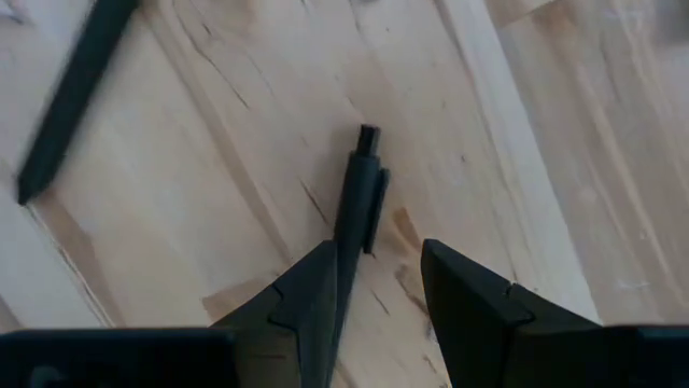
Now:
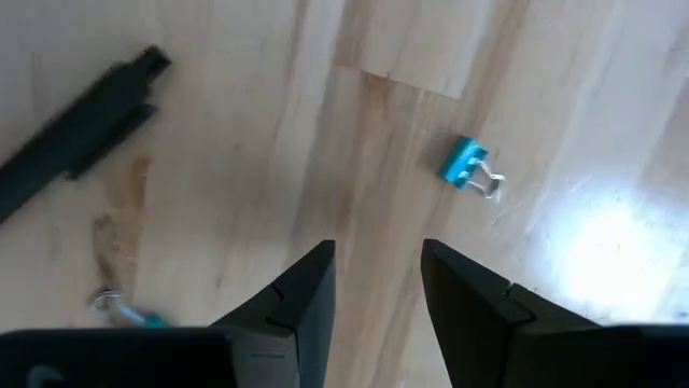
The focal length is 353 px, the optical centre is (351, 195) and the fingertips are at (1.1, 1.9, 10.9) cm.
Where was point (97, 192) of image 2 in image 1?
[386, 252]
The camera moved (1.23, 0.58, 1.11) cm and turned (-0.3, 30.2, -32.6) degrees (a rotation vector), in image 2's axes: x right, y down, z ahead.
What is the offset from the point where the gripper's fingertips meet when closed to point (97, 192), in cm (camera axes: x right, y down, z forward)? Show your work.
In image 1: (386, 252)
Lens distortion: small
Without the rotation = (386, 252) rotated by (0.3, -30.2, 32.6) degrees = (159, 211)
Disparity in x = 159 - 97 = 62 px
Pixels from centre = 159 - 351 = -192 px
Depth = (focal length × move right - pixels from centre × move ahead) / disparity = (353 × 1.23 - (-192) × 1.11) / 62 = (434.19 - (-213.12)) / 62 = 647.31 / 62 = 10.4 cm
Right of the camera = (x - centre x) × depth / focal length = (97 - 351) × 10.4 / 353 = -7.5 cm
Down from the camera = (y - centre y) × depth / focal length = (192 - 195) × 10.4 / 353 = -0.1 cm
From the fingertips = (right, down, depth) - fingertips = (-7.5, -0.1, 10.4) - (1.1, 1.9, 10.9) = (-8.6, -2.0, -0.5) cm
Between the fingers? no
